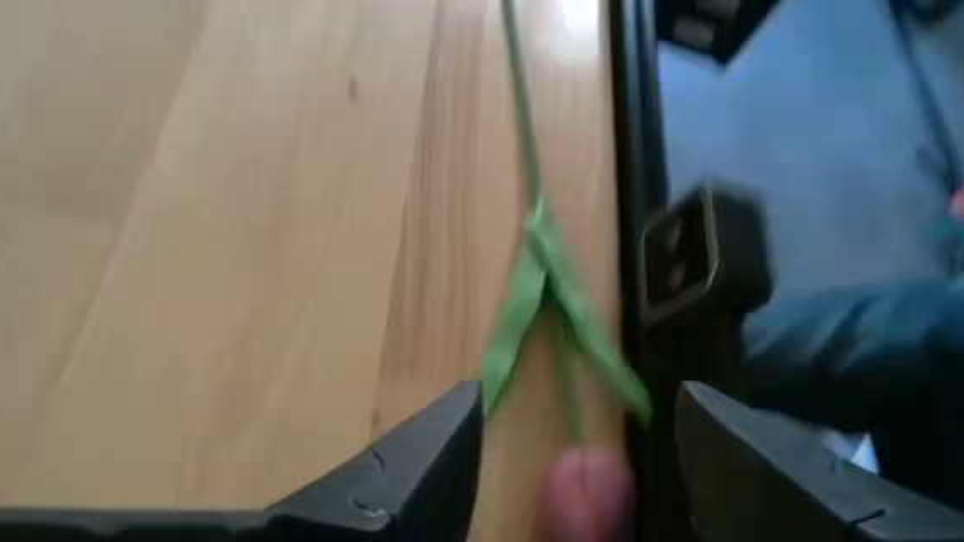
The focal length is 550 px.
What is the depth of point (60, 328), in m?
0.167
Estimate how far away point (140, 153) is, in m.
0.195
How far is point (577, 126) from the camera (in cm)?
26.6
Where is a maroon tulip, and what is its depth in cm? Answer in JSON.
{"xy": [585, 495], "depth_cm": 17.9}
